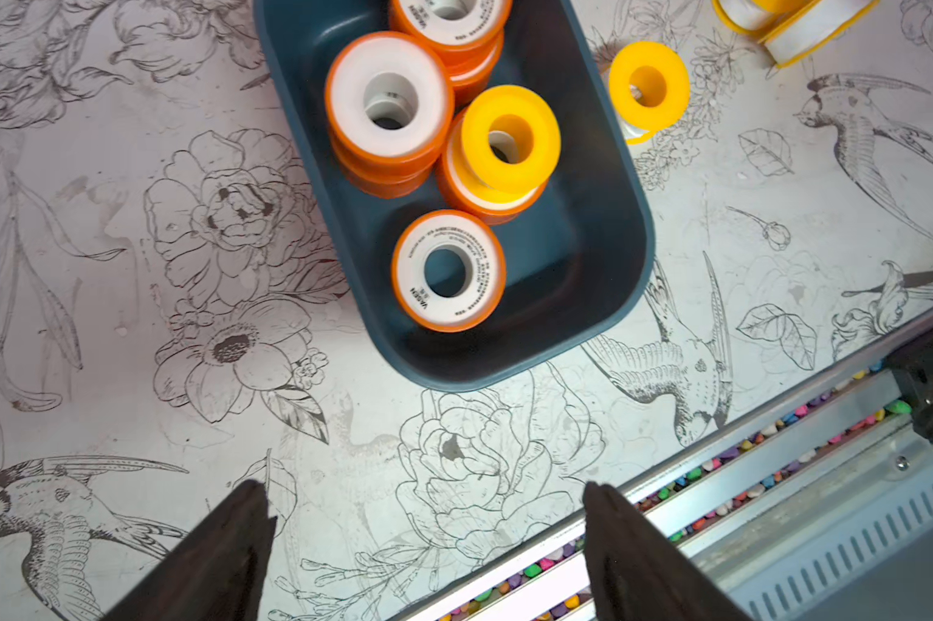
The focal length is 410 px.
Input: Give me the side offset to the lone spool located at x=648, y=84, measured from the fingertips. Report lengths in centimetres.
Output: Right by 15.1 cm.
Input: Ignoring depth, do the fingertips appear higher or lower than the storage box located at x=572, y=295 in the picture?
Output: Lower.
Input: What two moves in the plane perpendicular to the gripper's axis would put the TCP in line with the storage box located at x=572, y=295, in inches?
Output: Right by 3.7 in / down by 1.8 in.
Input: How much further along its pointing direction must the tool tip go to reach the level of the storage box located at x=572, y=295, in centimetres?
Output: 17.1 cm.
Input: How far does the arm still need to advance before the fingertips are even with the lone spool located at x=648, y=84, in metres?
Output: 0.245 m.
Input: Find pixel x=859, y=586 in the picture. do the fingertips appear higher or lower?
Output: Higher.
